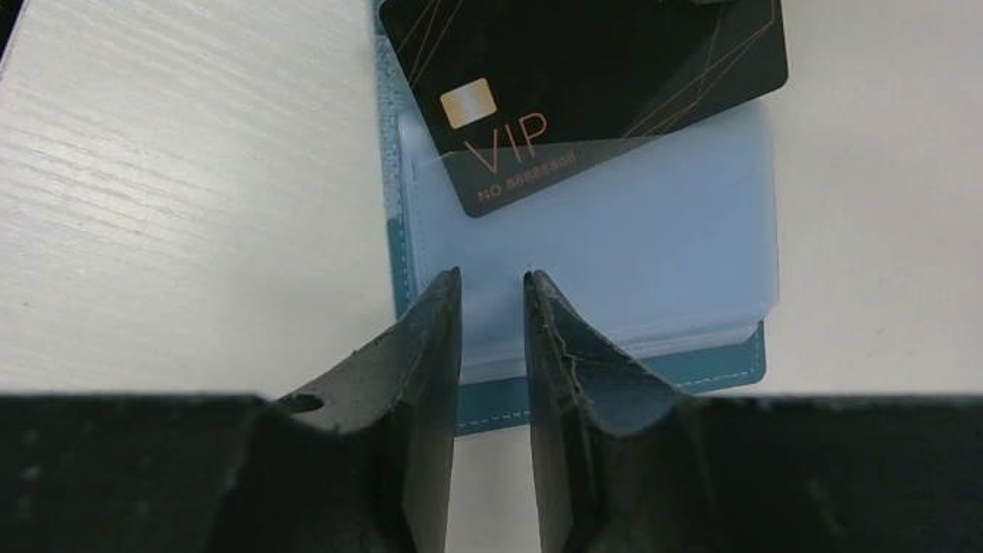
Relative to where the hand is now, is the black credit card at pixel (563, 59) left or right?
Right, as far as I can tell.
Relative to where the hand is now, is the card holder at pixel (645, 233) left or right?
Right, as far as I can tell.
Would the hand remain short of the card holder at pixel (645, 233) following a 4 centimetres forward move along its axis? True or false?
False
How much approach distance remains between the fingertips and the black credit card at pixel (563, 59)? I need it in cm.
The black credit card at pixel (563, 59) is 3.1 centimetres ahead.
